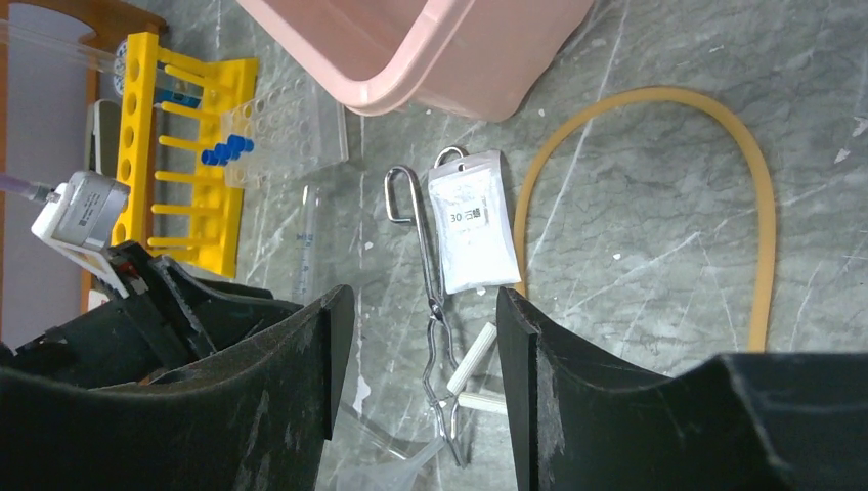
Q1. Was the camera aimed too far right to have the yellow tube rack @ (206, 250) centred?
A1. Yes.

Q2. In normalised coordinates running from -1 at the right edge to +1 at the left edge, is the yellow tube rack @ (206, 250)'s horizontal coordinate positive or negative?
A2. Positive.

